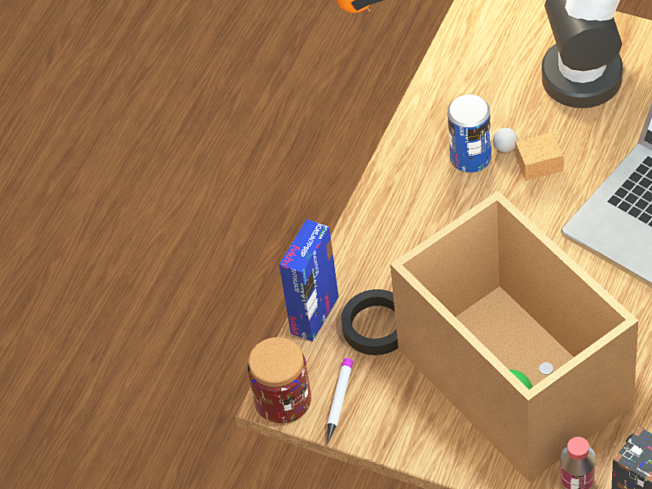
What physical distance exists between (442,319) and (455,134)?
1.457 ft

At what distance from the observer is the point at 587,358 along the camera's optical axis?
3010 millimetres

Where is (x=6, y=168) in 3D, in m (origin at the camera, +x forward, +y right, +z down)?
(4.593, -0.667, -0.159)

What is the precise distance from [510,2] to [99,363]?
1145mm

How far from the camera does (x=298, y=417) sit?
3240 millimetres

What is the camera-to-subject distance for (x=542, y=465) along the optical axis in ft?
10.320

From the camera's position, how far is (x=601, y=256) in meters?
3.366

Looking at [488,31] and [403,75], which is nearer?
[488,31]

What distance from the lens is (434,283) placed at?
10.568 ft

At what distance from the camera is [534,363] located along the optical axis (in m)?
3.268

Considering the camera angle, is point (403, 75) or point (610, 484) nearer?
point (610, 484)

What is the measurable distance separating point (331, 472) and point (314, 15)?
1143 mm

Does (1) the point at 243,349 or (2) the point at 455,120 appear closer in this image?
(2) the point at 455,120

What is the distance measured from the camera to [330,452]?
3226 millimetres

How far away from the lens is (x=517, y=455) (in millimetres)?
3132

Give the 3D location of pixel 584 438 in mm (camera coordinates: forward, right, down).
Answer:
(3178, 374, 279)

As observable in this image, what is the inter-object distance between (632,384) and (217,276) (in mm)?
1393
